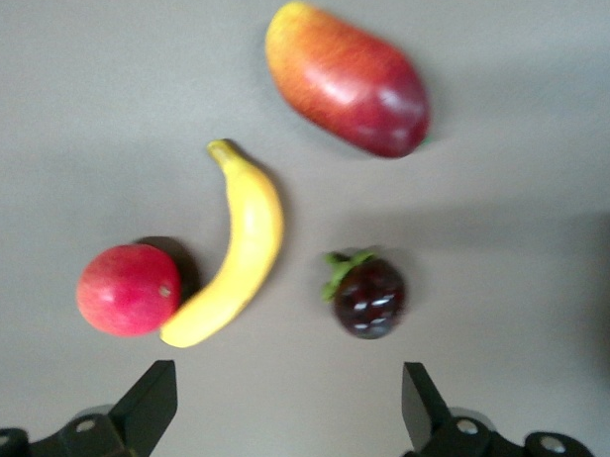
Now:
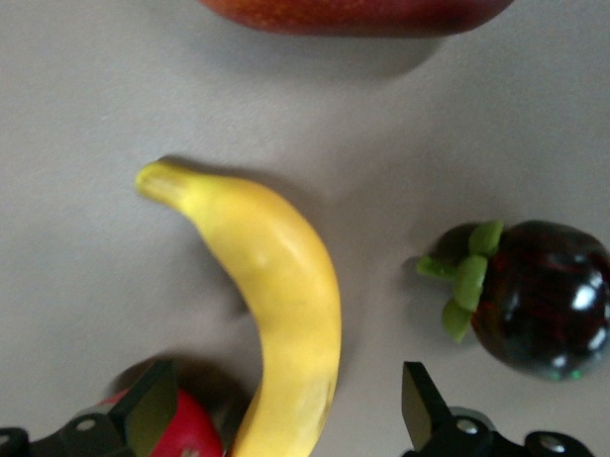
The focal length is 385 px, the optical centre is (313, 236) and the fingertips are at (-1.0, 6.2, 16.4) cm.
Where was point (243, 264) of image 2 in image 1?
[239, 209]
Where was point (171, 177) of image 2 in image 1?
[226, 152]
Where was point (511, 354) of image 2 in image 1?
[342, 315]
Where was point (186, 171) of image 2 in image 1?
[235, 152]
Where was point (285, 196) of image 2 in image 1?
[277, 189]
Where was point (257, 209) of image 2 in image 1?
[260, 187]
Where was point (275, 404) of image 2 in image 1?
[218, 286]
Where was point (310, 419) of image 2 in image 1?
[233, 303]
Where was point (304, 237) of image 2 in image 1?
[275, 212]
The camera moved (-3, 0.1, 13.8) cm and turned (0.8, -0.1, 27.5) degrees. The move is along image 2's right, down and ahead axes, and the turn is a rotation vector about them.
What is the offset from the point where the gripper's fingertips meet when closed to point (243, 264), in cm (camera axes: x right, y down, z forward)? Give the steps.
Match in image 1: (239, 209)
Lens distortion: small, but there's too little parallax to triangulate reliably
Estimated depth ≈ 14.9 cm
Right of the camera = (x − centre x) × depth ÷ focal length = (243 − 313) × 14.9 ÷ 385 = -2.7 cm
Down from the camera = (y − centre y) × depth ÷ focal length = (264 − 236) × 14.9 ÷ 385 = 1.1 cm
Offset = (right, down, depth) − fingertips = (-2.7, 1.1, 14.9) − (-1.0, 6.2, 16.4) = (-1.7, -5.1, -1.5) cm
Between the fingers? no
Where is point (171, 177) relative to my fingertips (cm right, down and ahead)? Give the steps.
Match in image 1: (226, 152)
Lens distortion: small
With the camera's turn undone = (226, 152) rotated by (-0.8, 0.1, -27.5) degrees = (199, 207)
Parallax in y = 207 − 177 = 30 px
Pixels from centre = 207 − 236 = -29 px
Depth = (focal length × move down − pixels from centre × move ahead) ÷ parallax = (385 × 0.1 − (-29) × 13.8) ÷ 30 = (38.5 − (-400.2)) ÷ 30 = 438.7 ÷ 30 = 14.6 cm
Right of the camera = (x − centre x) × depth ÷ focal length = (171 − 313) × 14.6 ÷ 385 = -5.4 cm
Down from the camera = (y − centre y) × depth ÷ focal length = (177 − 236) × 14.6 ÷ 385 = -2.2 cm
Offset = (right, down, depth) − fingertips = (-5.4, -2.2, 14.6) − (-1.0, 6.2, 16.4) = (-4.4, -8.4, -1.8) cm
Between the fingers? no
